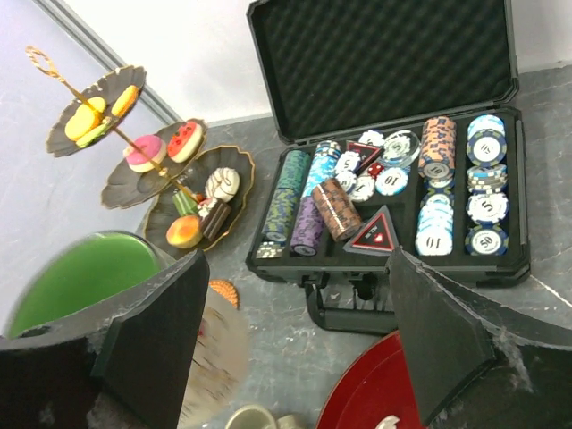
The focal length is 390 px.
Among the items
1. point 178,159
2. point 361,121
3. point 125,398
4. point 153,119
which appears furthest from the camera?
point 153,119

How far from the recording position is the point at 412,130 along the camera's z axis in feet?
1.613

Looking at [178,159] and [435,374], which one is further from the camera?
[178,159]

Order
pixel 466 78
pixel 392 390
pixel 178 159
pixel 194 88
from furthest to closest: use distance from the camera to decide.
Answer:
pixel 194 88 → pixel 178 159 → pixel 466 78 → pixel 392 390

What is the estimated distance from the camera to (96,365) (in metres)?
0.071

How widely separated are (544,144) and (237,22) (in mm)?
503

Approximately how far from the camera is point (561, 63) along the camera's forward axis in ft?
1.617

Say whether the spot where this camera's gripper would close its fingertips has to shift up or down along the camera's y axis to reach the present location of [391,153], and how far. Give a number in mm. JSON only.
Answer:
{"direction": "up", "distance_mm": 95}

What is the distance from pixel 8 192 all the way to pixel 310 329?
60.2cm

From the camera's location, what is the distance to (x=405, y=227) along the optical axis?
1.383 ft

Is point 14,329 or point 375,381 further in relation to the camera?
point 375,381

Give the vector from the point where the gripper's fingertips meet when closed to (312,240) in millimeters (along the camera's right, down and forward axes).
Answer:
(28, 15, 320)

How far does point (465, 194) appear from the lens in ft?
1.328

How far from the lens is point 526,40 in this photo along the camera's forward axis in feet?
1.621

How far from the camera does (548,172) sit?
0.422 metres

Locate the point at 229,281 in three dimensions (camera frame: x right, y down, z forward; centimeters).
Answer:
(-8.6, 10.2, 59.5)

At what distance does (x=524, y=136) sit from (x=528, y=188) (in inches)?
2.44

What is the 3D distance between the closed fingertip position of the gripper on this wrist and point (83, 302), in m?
0.155

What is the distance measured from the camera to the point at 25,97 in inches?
28.45

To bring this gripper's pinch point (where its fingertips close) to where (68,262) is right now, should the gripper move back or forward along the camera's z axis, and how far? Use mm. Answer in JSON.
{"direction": "forward", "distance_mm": 82}

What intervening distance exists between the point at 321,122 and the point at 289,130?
56 mm

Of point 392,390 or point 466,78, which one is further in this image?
point 466,78

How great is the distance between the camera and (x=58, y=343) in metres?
0.062

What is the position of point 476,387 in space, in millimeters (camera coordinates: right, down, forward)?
(39, 35, 76)

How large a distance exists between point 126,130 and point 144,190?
334 millimetres

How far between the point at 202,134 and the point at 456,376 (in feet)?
1.847

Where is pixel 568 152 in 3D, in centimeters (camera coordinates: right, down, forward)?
(32.1, -7.0, 42.1)
